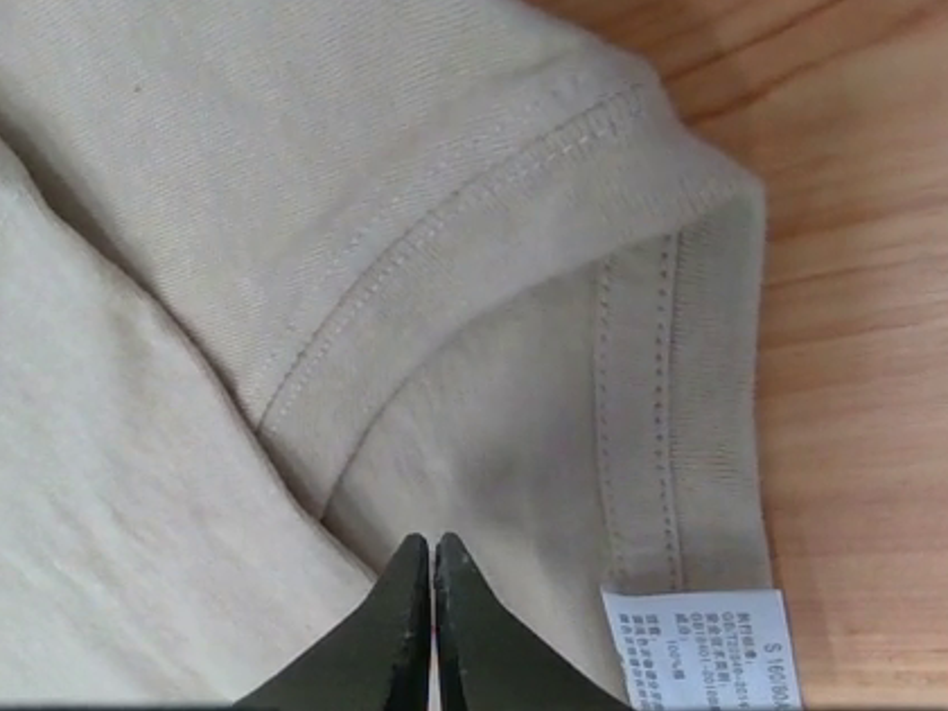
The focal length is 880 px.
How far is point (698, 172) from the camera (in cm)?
11.5
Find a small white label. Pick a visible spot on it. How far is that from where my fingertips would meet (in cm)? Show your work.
Where the fingertips would meet: pixel (432, 560), depth ≈ 14.9 cm
Small white label: pixel (698, 648), depth ≈ 14.7 cm
Ahead = object depth − fingertip depth = 14.7 − 14.9 = -0.2 cm
Right of the fingertips ≈ 4.5 cm
Down from the fingertips ≈ 1.5 cm
Total distance = √(ahead² + right² + down²) = √((-0.2)² + 4.5² + 1.5²) = 4.7 cm
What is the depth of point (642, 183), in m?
0.119
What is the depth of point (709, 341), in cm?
12.9
